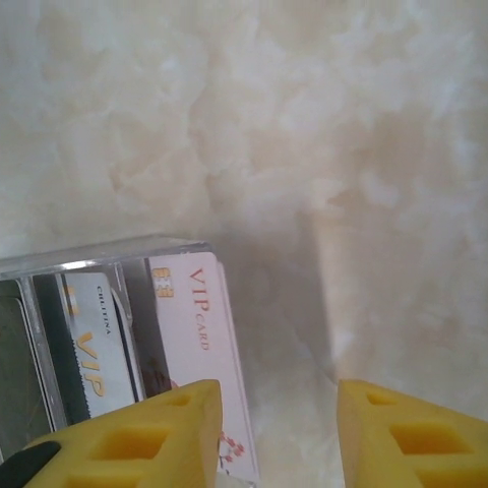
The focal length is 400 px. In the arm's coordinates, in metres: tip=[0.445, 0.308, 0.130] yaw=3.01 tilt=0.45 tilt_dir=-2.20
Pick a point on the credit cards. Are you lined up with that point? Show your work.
Credit cards: at (196, 324)
Going straight down, the gripper lands at: (226, 304)
Offset right in the picture ≈ -0.018 m
Offset up in the picture ≈ 0.005 m (measured in the arm's xy plane; from this camera angle, the point appears below the landing spot)
Picture right, in the arm's axes = (cos(yaw), sin(yaw)) = (cos(3.01), sin(3.01)) = (-0.991, 0.131)
Picture up, in the arm's axes = (-sin(yaw), cos(yaw)) = (-0.131, -0.991)
Move = offset right · picture right + offset up · picture up = -0.018 · (-0.991, 0.131) + 0.005 · (-0.131, -0.991) = (0.017, -0.007) m
Target = tip + move = (0.445, 0.308) + (0.017, -0.007) = (0.462, 0.301) m
Length of the move = √(0.017² + (-0.007)²) = 0.018 m
Lined up (within 0.02 m)? 0.018 < 0.02, so yes
